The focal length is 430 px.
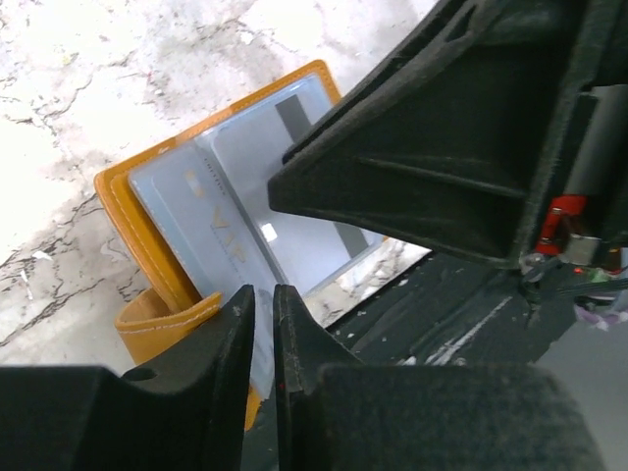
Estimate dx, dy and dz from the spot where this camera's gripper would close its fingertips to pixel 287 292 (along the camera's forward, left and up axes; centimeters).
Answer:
(-1.8, -0.9, 0.3)

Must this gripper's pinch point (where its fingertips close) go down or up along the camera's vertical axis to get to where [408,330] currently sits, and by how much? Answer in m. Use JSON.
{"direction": "down", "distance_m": 0.038}

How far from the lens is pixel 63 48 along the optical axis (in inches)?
6.32

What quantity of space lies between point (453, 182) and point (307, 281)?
0.088 meters

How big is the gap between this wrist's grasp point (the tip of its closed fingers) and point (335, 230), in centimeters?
6.0

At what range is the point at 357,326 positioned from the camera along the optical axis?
0.246 metres

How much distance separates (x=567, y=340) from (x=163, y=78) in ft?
1.171

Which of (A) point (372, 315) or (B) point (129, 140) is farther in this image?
(A) point (372, 315)

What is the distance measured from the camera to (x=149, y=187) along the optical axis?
13.5cm

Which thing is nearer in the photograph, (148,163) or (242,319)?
(242,319)

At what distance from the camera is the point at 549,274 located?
328 millimetres

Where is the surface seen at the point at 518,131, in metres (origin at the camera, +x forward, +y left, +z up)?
(0.111, -0.052, 0.026)

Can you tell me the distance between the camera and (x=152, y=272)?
13.5cm

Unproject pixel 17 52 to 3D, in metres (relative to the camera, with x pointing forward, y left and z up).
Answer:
(0.153, 0.112, 0.069)

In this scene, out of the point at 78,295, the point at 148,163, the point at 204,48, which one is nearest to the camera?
the point at 148,163

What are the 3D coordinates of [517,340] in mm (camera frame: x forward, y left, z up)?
(319, -149, -77)

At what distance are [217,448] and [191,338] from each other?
0.033 m

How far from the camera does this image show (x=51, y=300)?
161mm

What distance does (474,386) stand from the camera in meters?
0.034

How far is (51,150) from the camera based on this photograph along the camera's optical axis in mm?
159

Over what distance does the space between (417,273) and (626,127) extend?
17.8 cm

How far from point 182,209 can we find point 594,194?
0.397 feet

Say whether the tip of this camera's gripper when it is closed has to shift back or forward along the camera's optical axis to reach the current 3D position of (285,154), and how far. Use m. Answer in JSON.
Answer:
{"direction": "forward", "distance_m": 0.023}

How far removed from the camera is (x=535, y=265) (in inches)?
12.50

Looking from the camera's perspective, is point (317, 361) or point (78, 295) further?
point (78, 295)

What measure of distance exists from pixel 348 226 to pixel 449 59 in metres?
0.106

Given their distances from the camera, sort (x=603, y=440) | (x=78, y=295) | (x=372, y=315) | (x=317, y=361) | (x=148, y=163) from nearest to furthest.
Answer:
(x=317, y=361) → (x=148, y=163) → (x=78, y=295) → (x=372, y=315) → (x=603, y=440)
